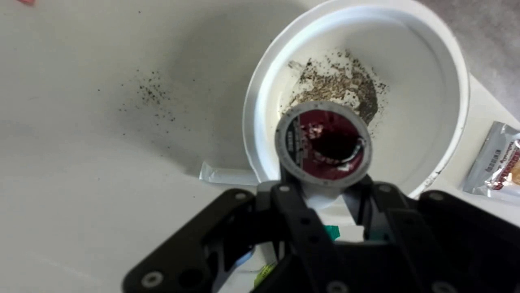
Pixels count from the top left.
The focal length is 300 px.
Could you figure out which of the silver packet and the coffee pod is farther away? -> silver packet
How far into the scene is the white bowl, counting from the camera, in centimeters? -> 23.0
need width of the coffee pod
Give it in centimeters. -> 4.7
